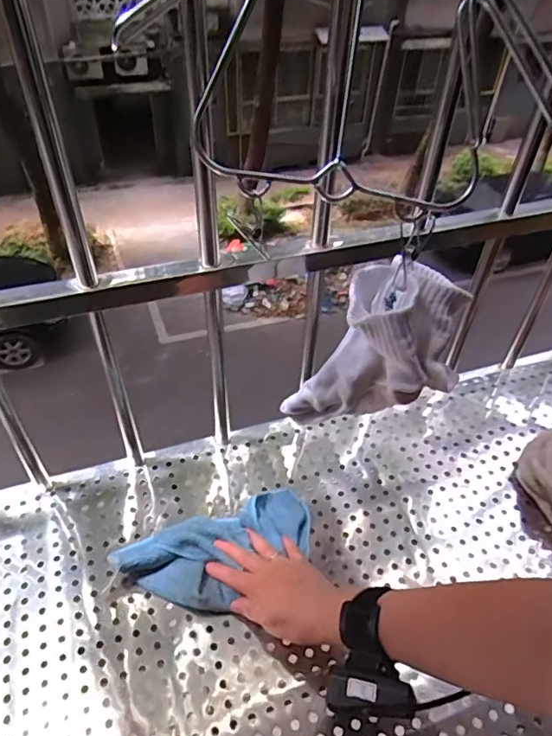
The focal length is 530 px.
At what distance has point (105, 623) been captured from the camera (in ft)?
1.75

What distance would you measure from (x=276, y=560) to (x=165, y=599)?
0.13 m

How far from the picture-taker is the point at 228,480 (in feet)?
2.21

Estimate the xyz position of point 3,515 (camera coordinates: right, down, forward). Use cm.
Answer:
(-32.5, 17.7, 62.3)

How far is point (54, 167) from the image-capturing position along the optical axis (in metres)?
0.41

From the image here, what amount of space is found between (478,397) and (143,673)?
0.57 meters

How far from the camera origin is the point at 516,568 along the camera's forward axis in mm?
598

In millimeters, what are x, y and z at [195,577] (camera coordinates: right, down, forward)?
(-85, 222, 551)

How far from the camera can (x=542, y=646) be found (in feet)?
1.16

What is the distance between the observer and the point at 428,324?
419 mm

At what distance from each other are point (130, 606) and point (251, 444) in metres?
0.25

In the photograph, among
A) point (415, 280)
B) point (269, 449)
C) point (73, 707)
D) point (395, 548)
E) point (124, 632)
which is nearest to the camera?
point (415, 280)

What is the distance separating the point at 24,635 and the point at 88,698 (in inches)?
3.84

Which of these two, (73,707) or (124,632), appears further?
(124,632)

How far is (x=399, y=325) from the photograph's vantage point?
39.7cm

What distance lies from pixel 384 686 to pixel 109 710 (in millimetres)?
257

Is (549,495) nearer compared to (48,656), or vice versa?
(48,656)

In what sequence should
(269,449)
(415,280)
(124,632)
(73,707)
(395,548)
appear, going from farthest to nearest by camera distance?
(269,449) → (395,548) → (124,632) → (73,707) → (415,280)

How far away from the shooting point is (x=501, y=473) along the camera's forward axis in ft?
2.25

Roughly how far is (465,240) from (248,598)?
18.18 inches

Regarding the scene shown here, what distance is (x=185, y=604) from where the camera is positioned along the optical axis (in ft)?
1.81

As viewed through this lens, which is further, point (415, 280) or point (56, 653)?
point (56, 653)

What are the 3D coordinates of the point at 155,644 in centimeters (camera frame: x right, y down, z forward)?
(-12.2, 28.0, 52.5)
